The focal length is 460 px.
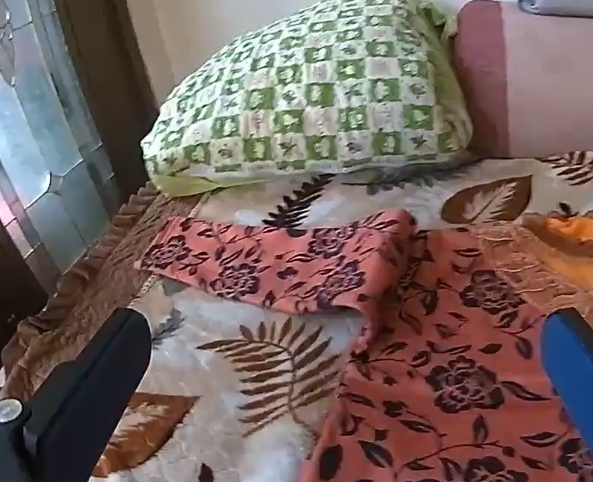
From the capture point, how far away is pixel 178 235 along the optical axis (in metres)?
0.68

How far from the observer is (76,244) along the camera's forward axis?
3.485 feet

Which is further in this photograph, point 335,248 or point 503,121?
point 503,121

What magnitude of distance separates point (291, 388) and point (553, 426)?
9.55 inches

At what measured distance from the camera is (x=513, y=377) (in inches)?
15.18

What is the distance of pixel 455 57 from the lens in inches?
28.79

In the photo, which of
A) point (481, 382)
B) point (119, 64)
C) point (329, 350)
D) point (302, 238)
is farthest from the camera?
point (119, 64)

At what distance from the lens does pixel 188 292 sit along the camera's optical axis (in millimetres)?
583

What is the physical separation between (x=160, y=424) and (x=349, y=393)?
0.621ft

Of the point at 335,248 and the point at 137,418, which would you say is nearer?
the point at 137,418

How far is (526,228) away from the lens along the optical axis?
20.69 inches

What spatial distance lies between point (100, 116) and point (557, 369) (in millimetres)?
1187

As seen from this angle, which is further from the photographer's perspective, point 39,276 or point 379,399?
point 39,276

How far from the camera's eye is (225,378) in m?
0.46

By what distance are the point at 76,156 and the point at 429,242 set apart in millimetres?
889

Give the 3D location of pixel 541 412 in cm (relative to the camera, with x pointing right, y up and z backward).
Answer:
(20.8, -15.9, -34.3)

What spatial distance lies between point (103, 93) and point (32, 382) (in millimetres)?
826

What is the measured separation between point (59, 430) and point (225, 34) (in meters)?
1.21

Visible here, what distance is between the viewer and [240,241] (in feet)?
2.11

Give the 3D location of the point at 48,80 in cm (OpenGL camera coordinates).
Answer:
(-59.5, 35.2, -91.7)

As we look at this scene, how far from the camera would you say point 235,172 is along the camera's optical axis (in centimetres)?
69.2

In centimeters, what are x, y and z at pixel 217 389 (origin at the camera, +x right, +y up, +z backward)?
(-8.2, -15.4, -45.1)

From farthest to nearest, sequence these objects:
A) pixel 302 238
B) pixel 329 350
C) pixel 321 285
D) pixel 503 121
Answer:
pixel 503 121, pixel 302 238, pixel 321 285, pixel 329 350
